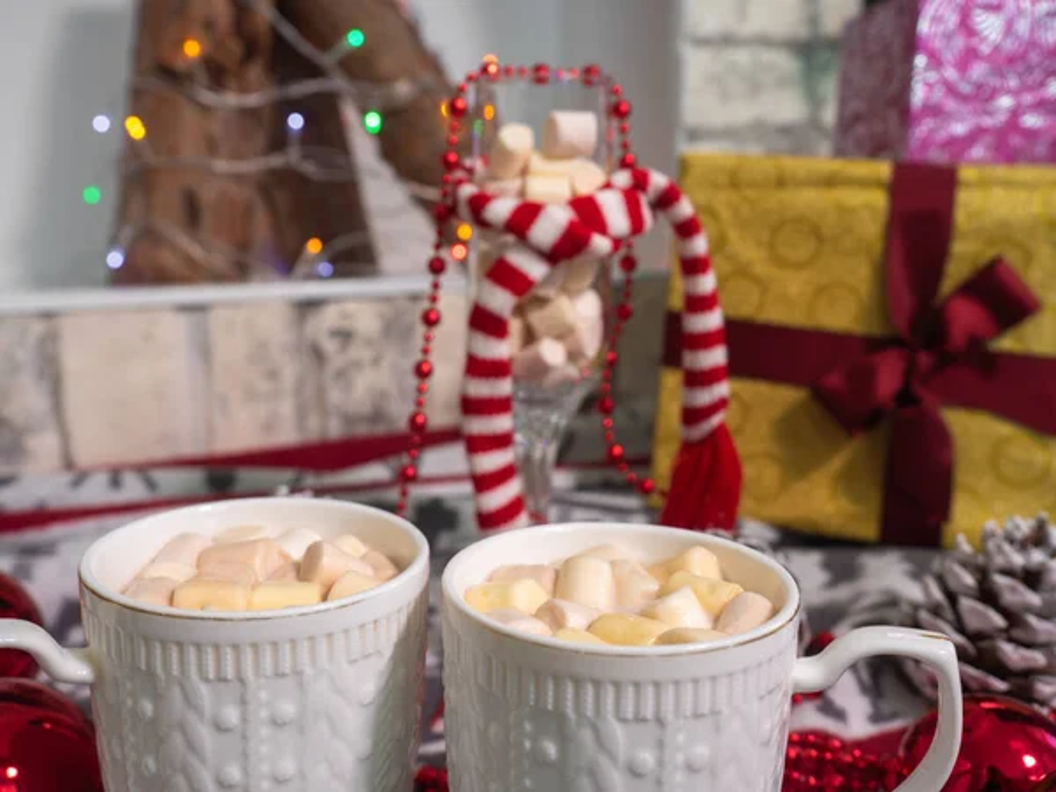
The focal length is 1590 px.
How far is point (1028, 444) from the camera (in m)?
0.608
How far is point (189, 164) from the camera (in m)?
0.771
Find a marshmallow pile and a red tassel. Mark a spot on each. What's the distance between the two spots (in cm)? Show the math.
Marshmallow pile: at (620, 601), depth ≈ 43.3 cm
Red tassel: at (704, 484), depth ≈ 59.2 cm
Difference across the image ≈ 4.7 cm
Depth difference = 59.2 - 43.3 = 15.9 cm
Distance = sqrt(difference across the image^2 + depth difference^2) = sqrt(4.7^2 + 15.9^2) = 16.6 cm
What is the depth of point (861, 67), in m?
0.719
